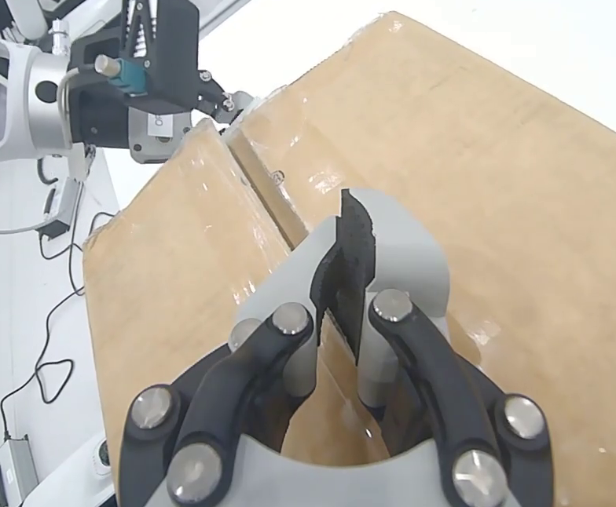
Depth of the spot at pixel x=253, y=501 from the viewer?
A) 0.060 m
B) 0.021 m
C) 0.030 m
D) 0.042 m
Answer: A
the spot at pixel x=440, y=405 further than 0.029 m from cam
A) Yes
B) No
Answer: A
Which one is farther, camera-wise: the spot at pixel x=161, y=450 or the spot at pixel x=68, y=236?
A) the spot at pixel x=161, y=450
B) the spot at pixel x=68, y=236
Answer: B
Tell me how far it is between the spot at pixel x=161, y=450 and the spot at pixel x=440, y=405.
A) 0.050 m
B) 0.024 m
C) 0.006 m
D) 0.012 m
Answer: A
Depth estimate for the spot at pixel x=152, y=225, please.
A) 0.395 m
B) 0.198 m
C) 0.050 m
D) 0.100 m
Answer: B
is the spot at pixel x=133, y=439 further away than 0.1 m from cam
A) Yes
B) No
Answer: B
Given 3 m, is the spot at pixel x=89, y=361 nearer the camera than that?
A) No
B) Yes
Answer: B
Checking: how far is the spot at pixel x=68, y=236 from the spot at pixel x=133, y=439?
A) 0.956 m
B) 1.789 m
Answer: B
